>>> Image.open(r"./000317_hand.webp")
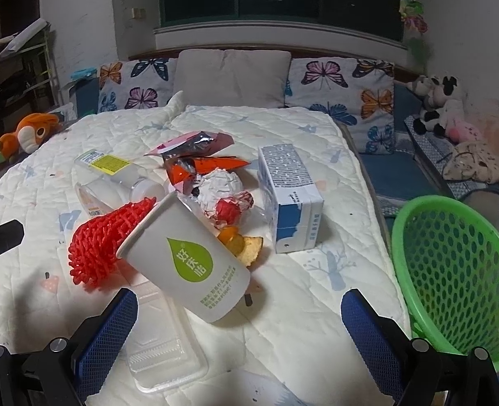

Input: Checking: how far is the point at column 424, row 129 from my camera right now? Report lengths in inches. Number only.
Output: 39.6
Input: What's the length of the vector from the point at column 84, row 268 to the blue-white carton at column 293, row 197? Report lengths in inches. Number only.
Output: 7.5
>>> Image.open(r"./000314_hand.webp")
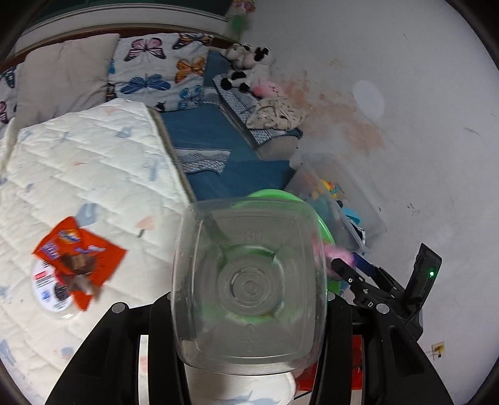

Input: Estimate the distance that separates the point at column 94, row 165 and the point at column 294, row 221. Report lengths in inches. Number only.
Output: 13.1
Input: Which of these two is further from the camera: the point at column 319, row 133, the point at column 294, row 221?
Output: point at column 319, row 133
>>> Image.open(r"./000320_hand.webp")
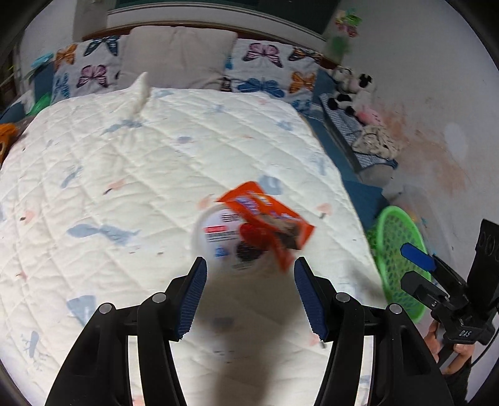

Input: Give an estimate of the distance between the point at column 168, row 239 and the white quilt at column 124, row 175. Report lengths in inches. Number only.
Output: 4.5
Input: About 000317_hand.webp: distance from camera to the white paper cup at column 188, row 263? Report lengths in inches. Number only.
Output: 5.9
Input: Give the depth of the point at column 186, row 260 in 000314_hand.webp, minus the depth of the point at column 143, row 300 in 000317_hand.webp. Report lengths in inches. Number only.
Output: -4.3
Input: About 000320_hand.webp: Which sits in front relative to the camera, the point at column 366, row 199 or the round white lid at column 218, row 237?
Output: round white lid at column 218, row 237
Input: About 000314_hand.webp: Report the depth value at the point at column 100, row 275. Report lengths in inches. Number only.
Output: 6.2
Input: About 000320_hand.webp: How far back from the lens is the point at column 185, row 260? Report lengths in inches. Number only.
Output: 7.4
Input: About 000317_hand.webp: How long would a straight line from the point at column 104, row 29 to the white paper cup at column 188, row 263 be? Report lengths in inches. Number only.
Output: 73.1
